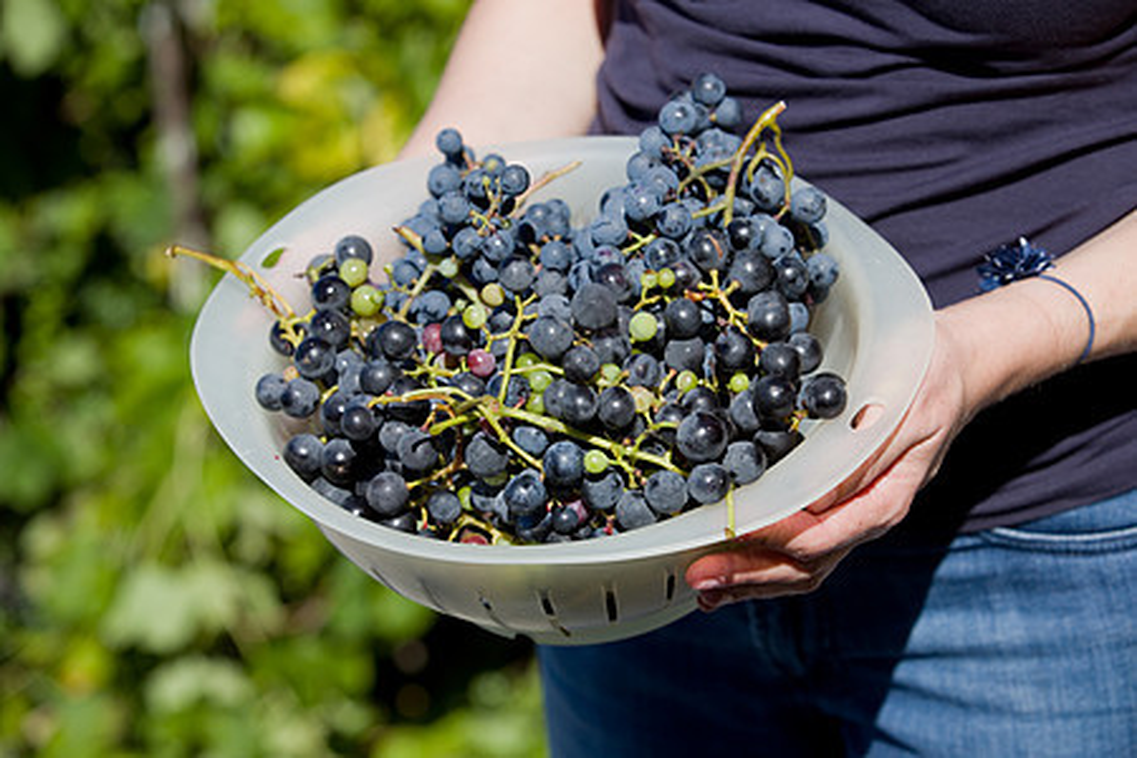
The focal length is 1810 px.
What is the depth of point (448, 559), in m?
0.624
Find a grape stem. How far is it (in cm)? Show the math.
Location: (243, 276)
Endpoints: (170, 246), (294, 312)
Size in pixels = √((294 - 170)² + (312 - 246)²) = 140 px
Physical size ≈ 5.6 cm
Distance from the camera = focal length · physical size / size in pixels = 1810 · 5.6 / 140 = 72.4 cm
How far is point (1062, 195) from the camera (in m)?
0.745
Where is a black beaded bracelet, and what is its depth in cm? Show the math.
Location: (1029, 269)
Endpoints: (991, 251), (1095, 324)
Size in pixels = √((1095 - 991)² + (324 - 251)²) = 127 px
Physical size ≈ 5.1 cm
Distance from the camera = focal length · physical size / size in pixels = 1810 · 5.1 / 127 = 72.7 cm
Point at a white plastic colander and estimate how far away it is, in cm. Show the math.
Location: (559, 572)
Endpoints: (200, 395), (893, 430)
Size in pixels = √((893 - 200)² + (430 - 395)²) = 694 px
Physical size ≈ 25.4 cm
Distance from the camera = focal length · physical size / size in pixels = 1810 · 25.4 / 694 = 66.2 cm
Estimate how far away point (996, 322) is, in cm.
68.5
